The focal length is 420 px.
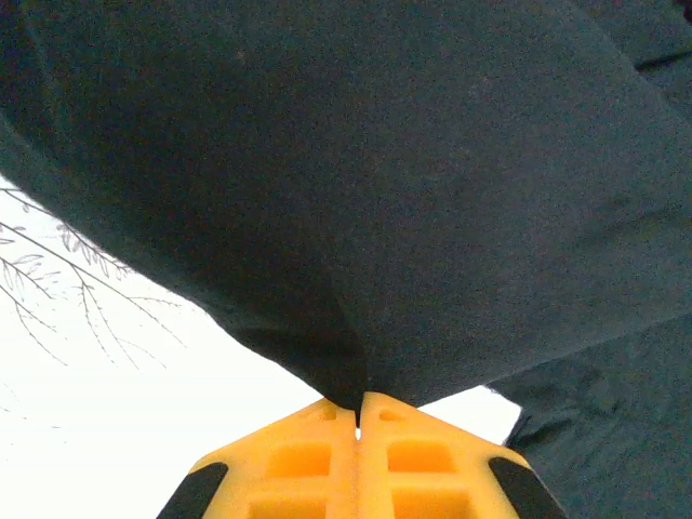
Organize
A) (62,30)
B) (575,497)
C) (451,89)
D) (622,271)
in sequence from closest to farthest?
(62,30) < (451,89) < (622,271) < (575,497)

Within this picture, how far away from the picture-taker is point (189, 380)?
0.150m

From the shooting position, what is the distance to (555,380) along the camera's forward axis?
0.669 feet

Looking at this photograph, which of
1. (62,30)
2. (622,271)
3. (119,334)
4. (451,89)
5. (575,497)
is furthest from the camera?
(575,497)

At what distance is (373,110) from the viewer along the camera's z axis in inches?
6.17

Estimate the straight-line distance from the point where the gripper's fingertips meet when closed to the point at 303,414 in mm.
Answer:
18

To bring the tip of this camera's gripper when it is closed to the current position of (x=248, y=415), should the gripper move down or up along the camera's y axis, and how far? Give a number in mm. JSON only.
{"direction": "down", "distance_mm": 24}

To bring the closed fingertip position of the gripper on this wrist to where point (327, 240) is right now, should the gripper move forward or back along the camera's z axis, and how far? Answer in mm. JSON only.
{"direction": "forward", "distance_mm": 60}

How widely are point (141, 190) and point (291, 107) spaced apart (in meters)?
0.058

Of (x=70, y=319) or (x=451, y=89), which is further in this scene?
(x=451, y=89)

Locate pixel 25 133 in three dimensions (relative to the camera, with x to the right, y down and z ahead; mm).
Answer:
(-99, -39, 127)

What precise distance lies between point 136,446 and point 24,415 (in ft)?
0.117

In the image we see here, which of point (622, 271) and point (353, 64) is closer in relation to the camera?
point (353, 64)

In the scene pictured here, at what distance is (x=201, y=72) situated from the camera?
0.137 m

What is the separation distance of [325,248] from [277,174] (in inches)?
1.23

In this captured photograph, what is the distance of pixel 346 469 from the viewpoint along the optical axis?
2.44 inches

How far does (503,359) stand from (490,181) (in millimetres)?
74

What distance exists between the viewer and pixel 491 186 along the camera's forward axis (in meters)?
0.171

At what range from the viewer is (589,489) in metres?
0.210

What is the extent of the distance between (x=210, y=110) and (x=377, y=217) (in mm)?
69

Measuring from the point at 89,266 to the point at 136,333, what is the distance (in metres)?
0.027

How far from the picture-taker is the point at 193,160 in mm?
139

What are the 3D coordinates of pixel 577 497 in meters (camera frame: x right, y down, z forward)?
(0.114, 0.119, 0.208)

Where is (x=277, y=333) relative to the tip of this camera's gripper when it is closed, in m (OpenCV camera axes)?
(-0.027, -0.009, 0.051)

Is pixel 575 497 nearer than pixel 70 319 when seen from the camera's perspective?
No

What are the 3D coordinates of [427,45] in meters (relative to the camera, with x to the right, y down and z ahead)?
(0.030, -0.083, 0.161)

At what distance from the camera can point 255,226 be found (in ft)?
0.478
